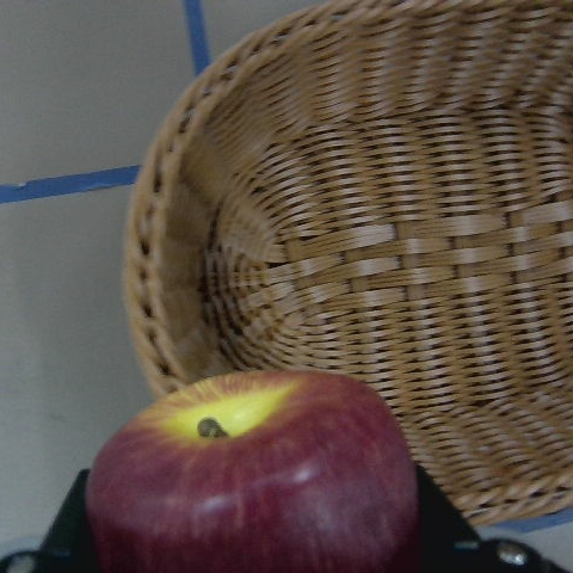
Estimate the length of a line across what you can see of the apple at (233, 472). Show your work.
Physical size ≈ 7.8 cm
Edges: (91, 472), (414, 472)
Apparent size = 414 − 91 = 323 px
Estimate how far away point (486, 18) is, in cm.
27.1
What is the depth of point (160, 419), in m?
0.14
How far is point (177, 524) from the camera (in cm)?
11.5
